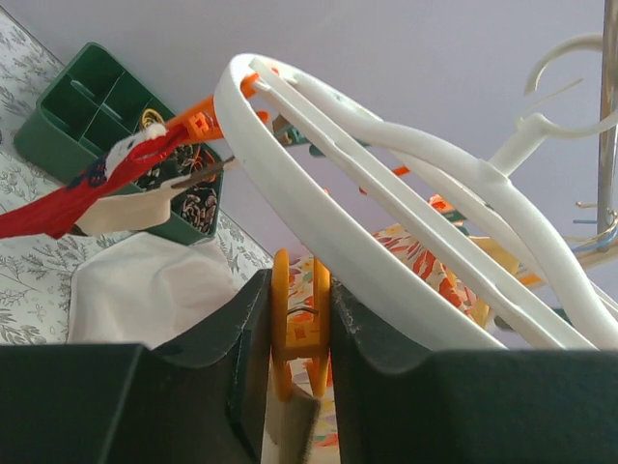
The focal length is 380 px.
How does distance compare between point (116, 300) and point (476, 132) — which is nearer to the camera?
point (116, 300)

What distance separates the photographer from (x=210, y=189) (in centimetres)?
70.4

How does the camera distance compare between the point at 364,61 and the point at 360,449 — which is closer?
the point at 360,449

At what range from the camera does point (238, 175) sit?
32.45 inches

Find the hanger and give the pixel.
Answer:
(319,214)

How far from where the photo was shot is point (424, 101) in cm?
70.6

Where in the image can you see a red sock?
[58,205]

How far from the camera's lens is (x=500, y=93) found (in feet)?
2.248

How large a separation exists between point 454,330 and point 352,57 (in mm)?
651

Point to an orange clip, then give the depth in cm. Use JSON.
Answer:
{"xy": [282, 291], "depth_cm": 12.7}

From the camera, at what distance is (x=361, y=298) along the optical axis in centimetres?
11.0

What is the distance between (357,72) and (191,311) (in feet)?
1.647

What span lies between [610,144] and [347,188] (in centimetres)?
61.6

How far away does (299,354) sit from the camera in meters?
0.123

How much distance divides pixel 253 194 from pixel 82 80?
386 millimetres

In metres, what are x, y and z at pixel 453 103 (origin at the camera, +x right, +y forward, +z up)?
(0.285, 0.706, 0.247)

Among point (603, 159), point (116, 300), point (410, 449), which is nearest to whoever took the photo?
point (410, 449)

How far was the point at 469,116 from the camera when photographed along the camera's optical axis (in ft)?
2.366

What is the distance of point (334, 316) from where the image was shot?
0.110 metres

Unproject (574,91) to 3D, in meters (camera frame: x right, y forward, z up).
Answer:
(0.489, 0.671, 0.258)
